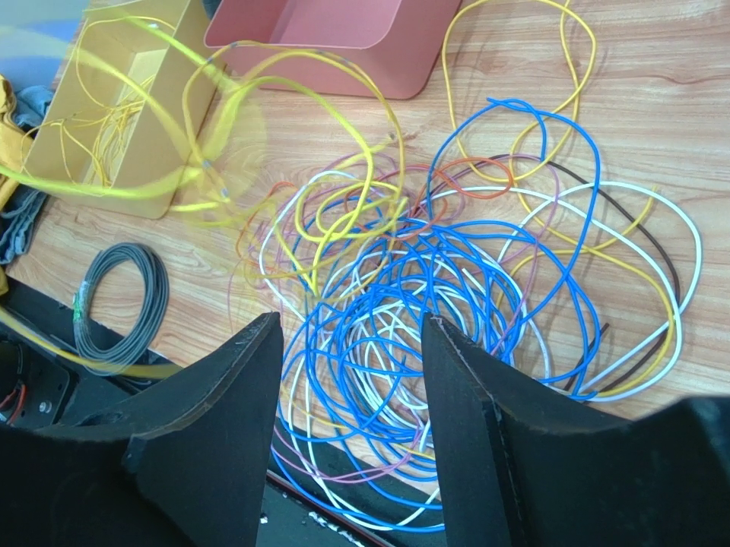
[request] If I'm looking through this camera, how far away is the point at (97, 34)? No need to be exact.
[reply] Approximately 53 cm
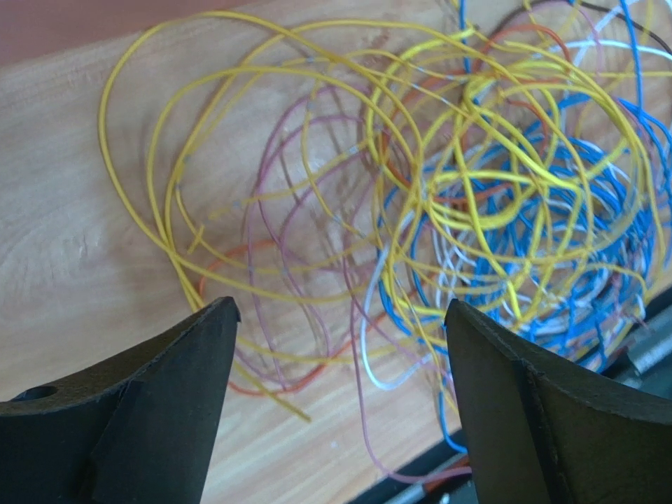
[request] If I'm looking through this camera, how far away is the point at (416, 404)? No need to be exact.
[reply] Approximately 24 cm
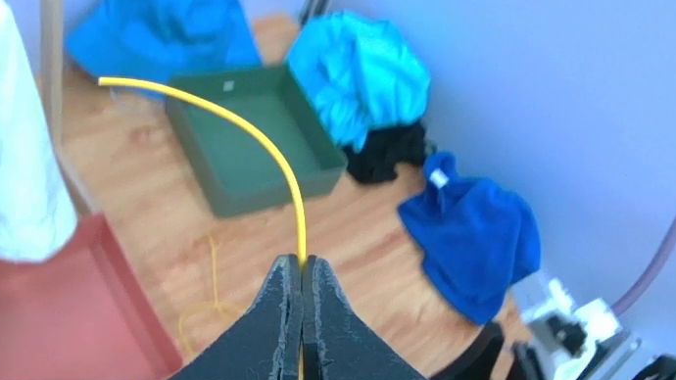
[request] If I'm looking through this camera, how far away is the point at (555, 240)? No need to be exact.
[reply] Approximately 92 cm
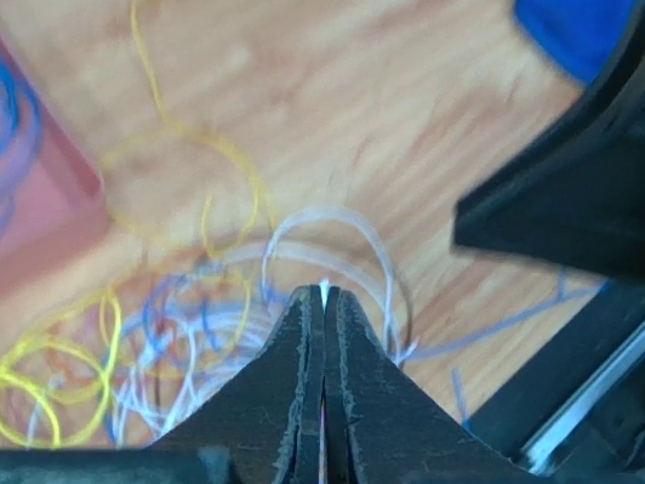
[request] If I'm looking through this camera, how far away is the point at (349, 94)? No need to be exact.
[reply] Approximately 58 cm
